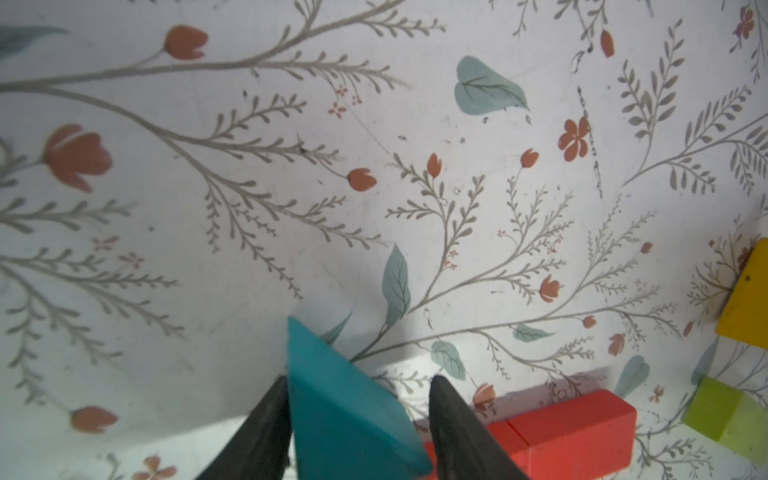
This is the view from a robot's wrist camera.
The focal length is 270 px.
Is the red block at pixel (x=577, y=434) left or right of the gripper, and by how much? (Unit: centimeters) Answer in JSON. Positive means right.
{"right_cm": 9.1}
